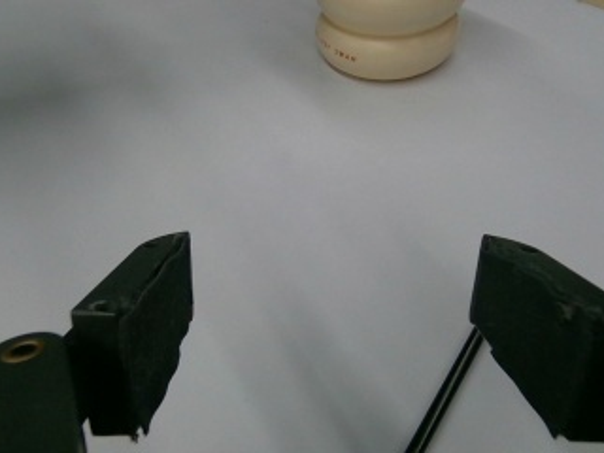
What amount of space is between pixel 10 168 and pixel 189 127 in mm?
124

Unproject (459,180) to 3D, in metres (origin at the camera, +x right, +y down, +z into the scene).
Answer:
(0.088, -0.026, 0.232)

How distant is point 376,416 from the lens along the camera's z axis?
0.532 ft

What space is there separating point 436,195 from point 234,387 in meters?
0.14

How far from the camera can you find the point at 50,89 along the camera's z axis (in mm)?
325

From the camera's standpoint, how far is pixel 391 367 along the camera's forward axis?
0.17 m

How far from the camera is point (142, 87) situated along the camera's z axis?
0.32m

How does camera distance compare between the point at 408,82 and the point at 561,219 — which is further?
the point at 408,82

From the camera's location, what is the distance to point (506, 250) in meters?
0.09

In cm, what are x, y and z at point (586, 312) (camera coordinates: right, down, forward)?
(4.5, 1.4, 6.6)

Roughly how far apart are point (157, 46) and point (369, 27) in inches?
7.74

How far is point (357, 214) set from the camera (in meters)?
0.22

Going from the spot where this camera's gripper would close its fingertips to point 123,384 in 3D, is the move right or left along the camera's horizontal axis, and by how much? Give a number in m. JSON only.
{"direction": "left", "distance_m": 0.036}

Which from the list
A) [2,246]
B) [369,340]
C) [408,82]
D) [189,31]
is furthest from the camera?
[189,31]

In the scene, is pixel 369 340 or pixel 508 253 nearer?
pixel 508 253

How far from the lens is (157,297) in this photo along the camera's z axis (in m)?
0.08

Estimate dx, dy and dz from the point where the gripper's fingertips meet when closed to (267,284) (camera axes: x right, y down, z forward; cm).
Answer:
(-2.3, 2.2, 9.0)

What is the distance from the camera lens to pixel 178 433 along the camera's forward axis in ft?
0.54

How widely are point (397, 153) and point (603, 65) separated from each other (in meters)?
0.17

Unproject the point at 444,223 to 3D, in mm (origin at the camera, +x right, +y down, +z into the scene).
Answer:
(74, -2, 215)

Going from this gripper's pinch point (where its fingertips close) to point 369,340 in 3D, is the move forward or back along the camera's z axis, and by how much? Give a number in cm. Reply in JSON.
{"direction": "forward", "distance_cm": 6.8}

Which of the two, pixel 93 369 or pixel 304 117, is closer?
pixel 93 369

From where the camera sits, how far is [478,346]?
175 millimetres

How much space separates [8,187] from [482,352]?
292 mm

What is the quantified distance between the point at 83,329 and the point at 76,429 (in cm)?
2.0

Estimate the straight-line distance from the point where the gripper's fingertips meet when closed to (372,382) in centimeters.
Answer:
8.5

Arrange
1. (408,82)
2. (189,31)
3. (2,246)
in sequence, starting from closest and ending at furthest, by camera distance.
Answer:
(2,246) < (408,82) < (189,31)
